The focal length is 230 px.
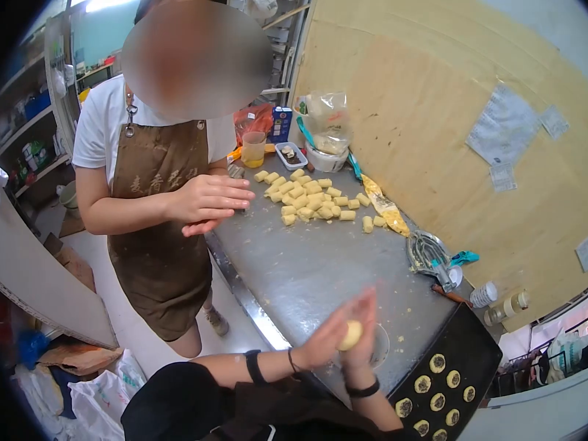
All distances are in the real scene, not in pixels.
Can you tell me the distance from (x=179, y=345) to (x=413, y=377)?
808 millimetres

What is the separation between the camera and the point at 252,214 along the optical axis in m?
0.87

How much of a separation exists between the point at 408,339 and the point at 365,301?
47.3 cm

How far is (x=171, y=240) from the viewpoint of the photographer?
1.687 ft

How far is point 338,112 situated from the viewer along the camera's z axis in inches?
38.07

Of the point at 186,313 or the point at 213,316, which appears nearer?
the point at 186,313

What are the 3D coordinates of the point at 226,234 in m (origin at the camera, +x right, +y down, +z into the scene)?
(-0.244, 0.049, 0.800)

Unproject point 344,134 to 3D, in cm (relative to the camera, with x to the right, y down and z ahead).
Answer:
(23.8, -41.7, 102.8)

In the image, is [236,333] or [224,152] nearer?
[224,152]

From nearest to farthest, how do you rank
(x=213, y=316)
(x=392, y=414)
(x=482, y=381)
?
(x=392, y=414)
(x=482, y=381)
(x=213, y=316)

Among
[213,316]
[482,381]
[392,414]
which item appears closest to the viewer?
[392,414]

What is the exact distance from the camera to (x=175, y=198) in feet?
1.22

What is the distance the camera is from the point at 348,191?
105.5cm

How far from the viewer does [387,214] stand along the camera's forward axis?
96.2 centimetres

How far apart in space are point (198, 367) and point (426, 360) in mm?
710

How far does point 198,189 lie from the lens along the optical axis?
1.180 ft

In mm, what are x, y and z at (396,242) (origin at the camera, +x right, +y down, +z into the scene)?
(437, 94, 898)

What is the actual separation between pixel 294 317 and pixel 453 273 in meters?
0.72

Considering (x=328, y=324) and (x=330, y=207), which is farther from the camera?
(x=330, y=207)

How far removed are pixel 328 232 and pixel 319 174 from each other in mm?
359

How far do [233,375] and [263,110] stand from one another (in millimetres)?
1186

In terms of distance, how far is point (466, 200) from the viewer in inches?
27.92

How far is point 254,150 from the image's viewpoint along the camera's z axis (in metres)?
0.97
